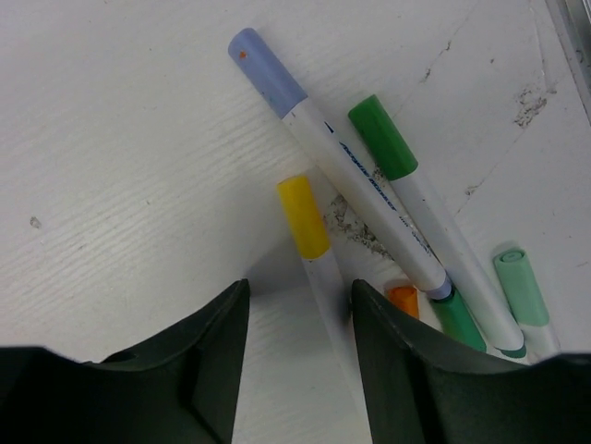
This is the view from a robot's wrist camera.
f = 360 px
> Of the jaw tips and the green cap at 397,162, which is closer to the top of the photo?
the green cap at 397,162
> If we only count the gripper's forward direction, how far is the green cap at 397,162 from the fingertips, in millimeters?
20 millimeters
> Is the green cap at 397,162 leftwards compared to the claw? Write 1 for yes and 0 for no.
0
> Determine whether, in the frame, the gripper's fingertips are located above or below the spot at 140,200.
below
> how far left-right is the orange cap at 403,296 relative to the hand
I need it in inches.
1.7 inches right
